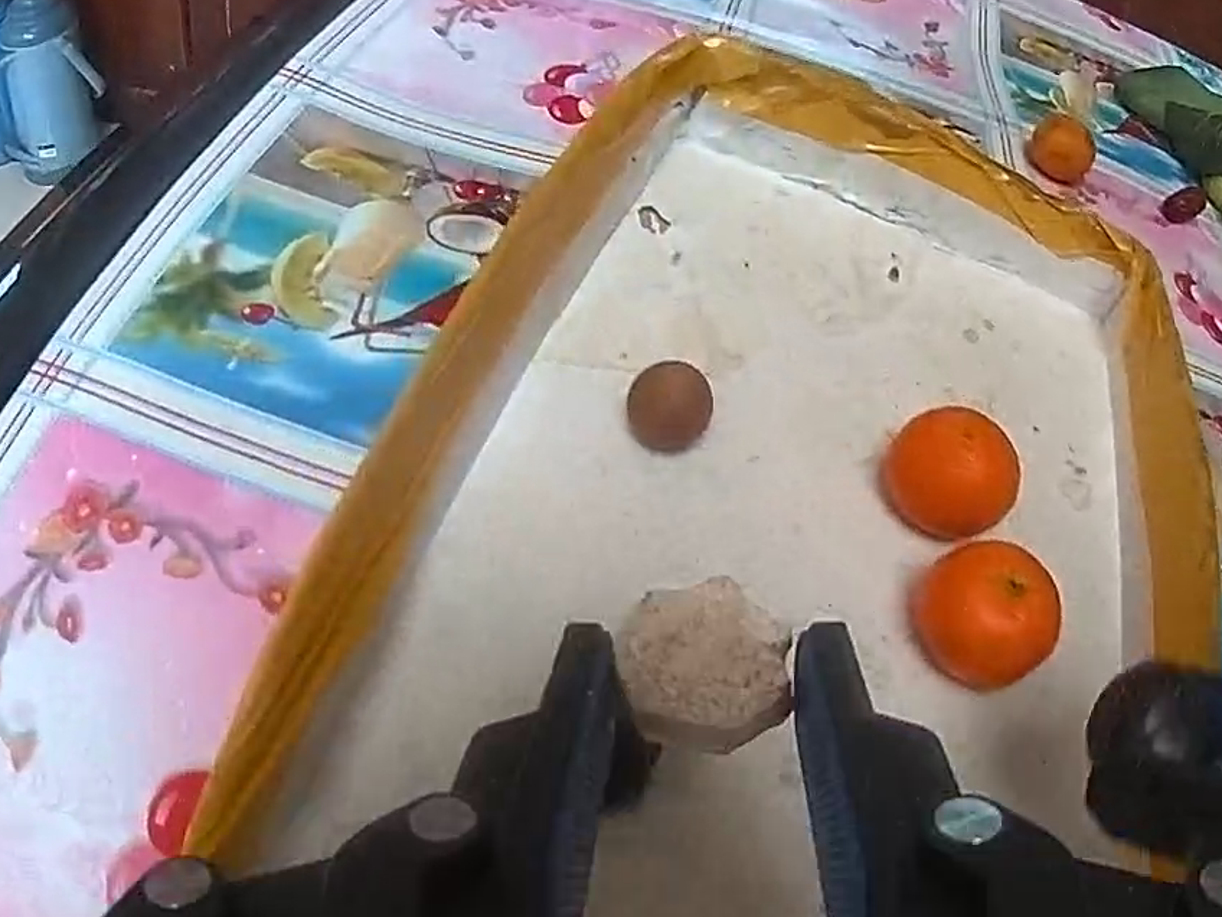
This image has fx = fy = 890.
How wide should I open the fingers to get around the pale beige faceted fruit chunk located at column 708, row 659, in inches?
0.9 inches
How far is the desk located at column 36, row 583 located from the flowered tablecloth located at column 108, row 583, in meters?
0.020 meters
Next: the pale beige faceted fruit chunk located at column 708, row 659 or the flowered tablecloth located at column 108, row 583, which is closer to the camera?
the pale beige faceted fruit chunk
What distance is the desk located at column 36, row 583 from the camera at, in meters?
0.159 meters
